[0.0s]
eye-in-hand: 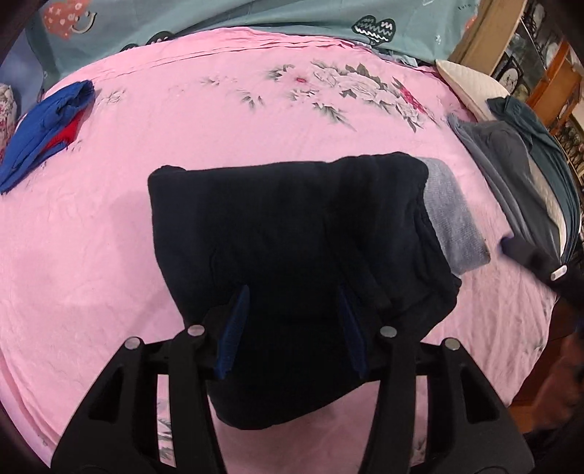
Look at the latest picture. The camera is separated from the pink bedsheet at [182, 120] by 0.22 metres.
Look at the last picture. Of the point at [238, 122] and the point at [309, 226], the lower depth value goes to the point at [309, 226].
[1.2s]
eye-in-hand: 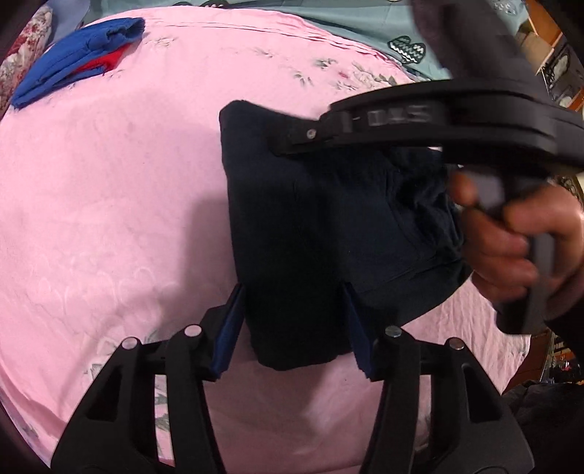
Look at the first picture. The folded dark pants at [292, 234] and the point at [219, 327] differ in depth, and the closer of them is the point at [219, 327].
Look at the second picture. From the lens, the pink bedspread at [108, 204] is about 0.12 metres away.
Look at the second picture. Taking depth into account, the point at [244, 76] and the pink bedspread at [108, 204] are 0.21 metres apart.
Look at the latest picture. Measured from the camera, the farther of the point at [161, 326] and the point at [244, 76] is the point at [244, 76].
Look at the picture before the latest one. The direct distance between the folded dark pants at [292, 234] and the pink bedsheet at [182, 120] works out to 0.21 metres.
